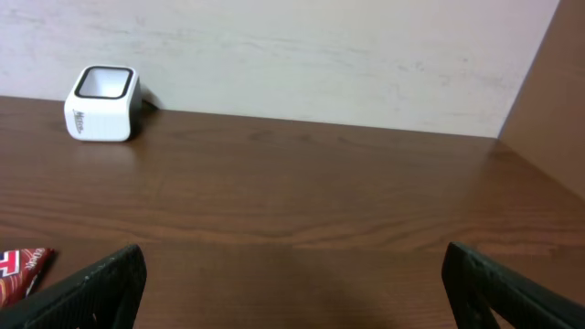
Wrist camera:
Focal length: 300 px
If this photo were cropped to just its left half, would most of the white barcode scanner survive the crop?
yes
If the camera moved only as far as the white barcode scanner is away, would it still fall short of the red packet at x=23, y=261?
no
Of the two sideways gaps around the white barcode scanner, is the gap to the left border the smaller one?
yes
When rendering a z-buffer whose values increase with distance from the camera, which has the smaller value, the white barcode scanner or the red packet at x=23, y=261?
the red packet
